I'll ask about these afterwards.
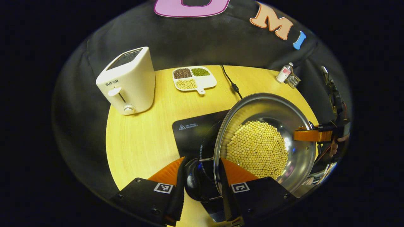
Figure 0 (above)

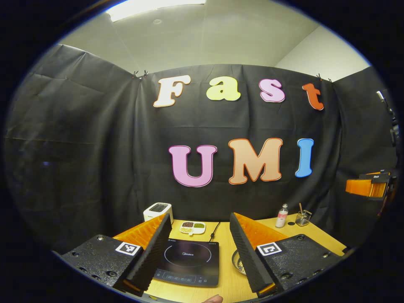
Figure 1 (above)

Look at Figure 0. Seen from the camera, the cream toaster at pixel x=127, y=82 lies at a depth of 15.1 cm.
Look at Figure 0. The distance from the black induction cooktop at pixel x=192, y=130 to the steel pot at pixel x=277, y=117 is 20.8 cm.
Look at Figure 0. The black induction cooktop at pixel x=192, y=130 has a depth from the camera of 20.1 cm.
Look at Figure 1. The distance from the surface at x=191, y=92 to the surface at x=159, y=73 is 47.1 cm.
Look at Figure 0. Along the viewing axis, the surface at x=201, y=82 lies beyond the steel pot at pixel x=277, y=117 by 14.4 cm.
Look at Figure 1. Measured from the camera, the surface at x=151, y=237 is 8.6 cm away.
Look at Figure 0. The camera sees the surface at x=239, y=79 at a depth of 41.1 cm.
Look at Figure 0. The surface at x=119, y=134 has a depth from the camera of 20.0 cm.
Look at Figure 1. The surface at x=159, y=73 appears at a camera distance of 102.9 cm.
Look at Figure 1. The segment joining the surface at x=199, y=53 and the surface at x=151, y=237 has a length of 144.3 cm.
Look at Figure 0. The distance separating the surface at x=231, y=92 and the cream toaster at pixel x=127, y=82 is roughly 32.5 cm.
